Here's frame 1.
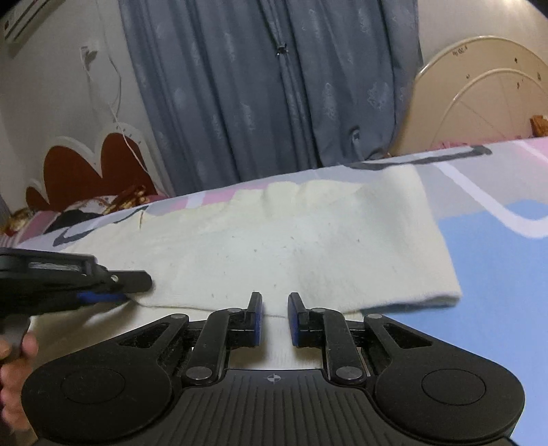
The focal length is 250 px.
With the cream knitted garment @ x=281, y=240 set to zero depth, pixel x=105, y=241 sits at 9 cm.
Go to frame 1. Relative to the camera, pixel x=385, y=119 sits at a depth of 90 cm.
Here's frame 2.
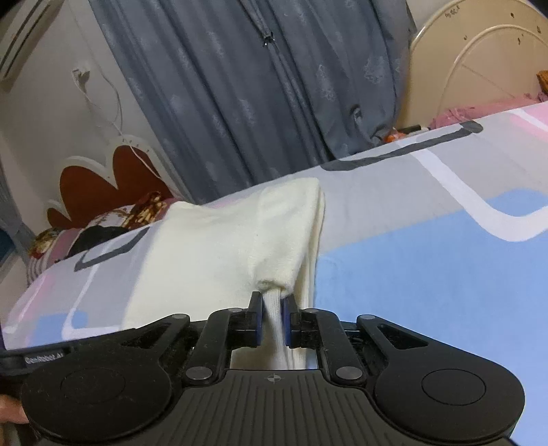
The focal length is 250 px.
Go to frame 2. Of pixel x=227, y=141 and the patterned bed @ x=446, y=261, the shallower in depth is the patterned bed @ x=446, y=261.
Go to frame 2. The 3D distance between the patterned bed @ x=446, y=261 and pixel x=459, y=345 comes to 8 cm.
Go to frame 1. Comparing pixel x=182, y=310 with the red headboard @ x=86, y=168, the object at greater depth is the red headboard @ x=86, y=168.
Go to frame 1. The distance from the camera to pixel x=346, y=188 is 25 cm.
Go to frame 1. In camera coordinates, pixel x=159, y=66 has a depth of 84 cm.
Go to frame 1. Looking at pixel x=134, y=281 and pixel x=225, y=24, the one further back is pixel x=225, y=24.
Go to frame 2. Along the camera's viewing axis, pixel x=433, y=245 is 20 cm out.
